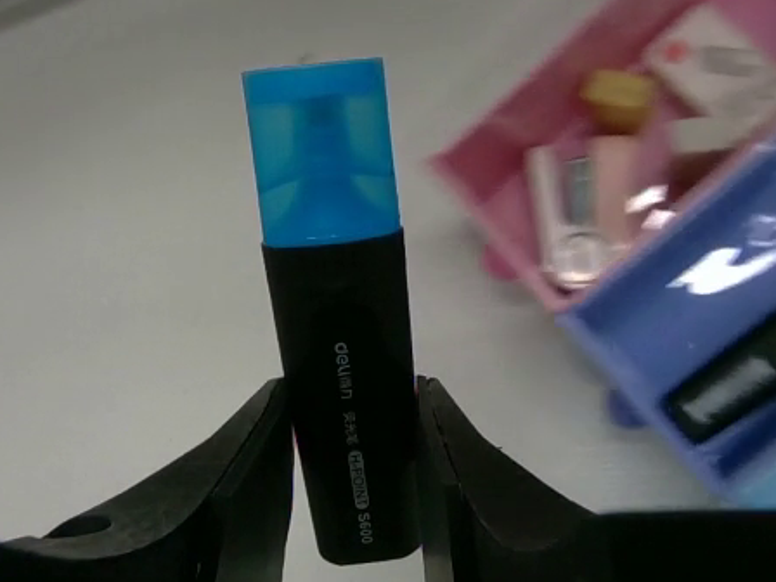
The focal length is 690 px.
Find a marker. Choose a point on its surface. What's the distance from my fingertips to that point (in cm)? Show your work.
Where the fingertips would meet: pixel (357, 393), depth ≈ 14.9 cm
Marker: pixel (317, 118), depth ≈ 12.0 cm
Ahead = object depth - fingertip depth = 12.0 - 14.9 = -2.9 cm
Right of the fingertips ≈ -0.6 cm
Down from the fingertips ≈ -5.2 cm
Straight-line distance = √(ahead² + right² + down²) = √((-2.9)² + (-0.6)² + (-5.2)²) = 6.0 cm
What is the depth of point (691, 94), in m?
0.269
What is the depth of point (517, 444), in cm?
30.1
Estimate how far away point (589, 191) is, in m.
0.274
